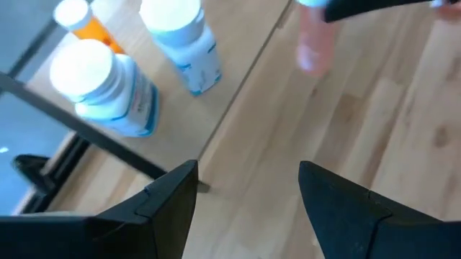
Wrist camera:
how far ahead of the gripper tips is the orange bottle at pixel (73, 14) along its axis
Close to 10.1 centimeters.
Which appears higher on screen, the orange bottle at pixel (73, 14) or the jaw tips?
In the image, the orange bottle at pixel (73, 14) appears higher than the jaw tips.
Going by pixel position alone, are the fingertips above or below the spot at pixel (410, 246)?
The fingertips appear above the spot at pixel (410, 246) in the image.
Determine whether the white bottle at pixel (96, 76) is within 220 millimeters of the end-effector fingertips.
Yep
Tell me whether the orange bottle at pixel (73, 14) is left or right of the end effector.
Left for the orange bottle at pixel (73, 14).
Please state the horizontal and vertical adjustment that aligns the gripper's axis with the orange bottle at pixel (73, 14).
The gripper should go 13.3 centimeters to the left and 7.9 centimeters up.
